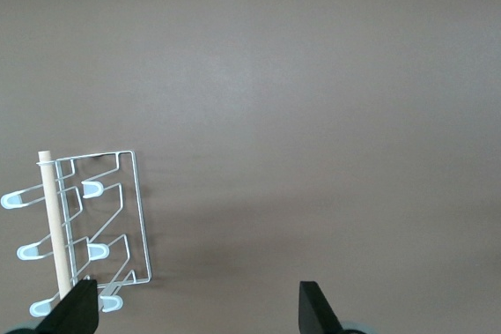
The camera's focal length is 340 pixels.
Looking at the wrist camera feed, what's the up/down separation between the wooden dowel and the gripper's pointing line in cm? Number only. Count down as positive.
-1.9
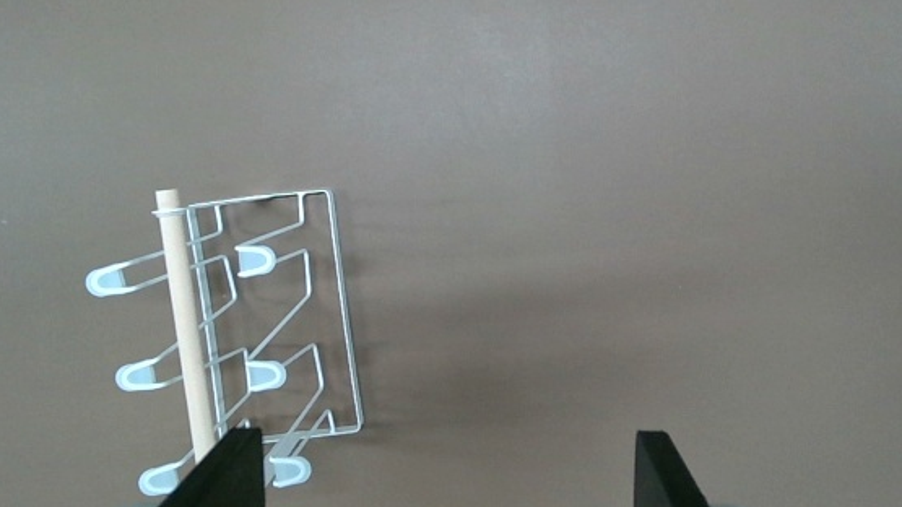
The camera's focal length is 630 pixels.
Looking at the wrist camera feed, what's the up/down separation between the wooden dowel and the gripper's pointing line in cm? Number only. Use signs: + is down.
-2.7
